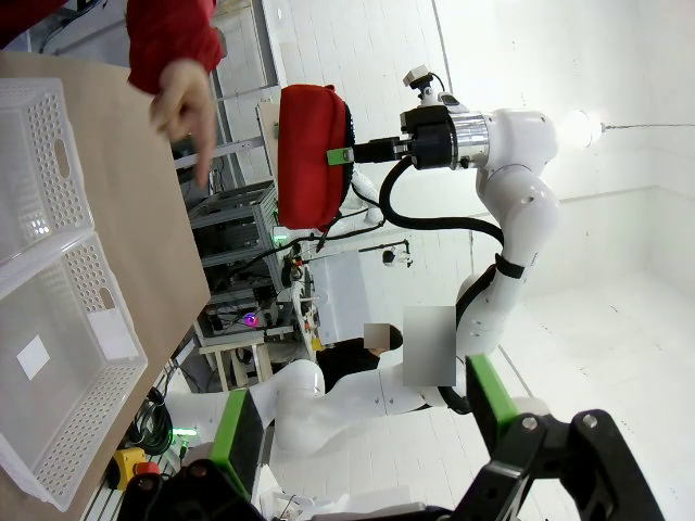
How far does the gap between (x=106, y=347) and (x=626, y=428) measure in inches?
131.03

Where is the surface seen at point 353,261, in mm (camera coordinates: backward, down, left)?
(-2548, -34, -30)

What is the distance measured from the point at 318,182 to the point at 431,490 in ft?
8.90

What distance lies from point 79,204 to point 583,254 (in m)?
5.12

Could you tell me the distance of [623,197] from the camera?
402.1 cm

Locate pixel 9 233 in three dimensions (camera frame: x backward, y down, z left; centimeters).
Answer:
(-34.7, -3.9, 41.0)

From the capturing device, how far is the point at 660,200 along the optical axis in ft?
12.60

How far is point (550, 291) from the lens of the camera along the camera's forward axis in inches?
179.65

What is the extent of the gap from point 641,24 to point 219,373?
5.89 m

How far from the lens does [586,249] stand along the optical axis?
14.163 ft

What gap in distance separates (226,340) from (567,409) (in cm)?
281.6

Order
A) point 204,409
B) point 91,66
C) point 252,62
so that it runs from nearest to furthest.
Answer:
point 91,66, point 204,409, point 252,62

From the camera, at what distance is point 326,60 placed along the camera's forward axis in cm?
362.0

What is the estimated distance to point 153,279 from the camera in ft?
2.36

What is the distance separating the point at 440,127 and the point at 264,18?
303.9 cm

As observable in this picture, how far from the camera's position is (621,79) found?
3.46m

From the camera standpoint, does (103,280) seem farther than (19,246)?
Yes

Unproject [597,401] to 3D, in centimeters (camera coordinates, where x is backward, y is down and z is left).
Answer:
(-274.9, 114.5, -211.6)

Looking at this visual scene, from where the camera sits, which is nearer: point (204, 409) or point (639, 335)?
point (204, 409)

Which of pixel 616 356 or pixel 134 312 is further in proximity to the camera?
pixel 616 356

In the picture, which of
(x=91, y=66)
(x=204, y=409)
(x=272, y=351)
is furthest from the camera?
(x=272, y=351)

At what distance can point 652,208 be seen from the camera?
4034mm

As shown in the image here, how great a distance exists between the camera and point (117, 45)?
177.5 cm
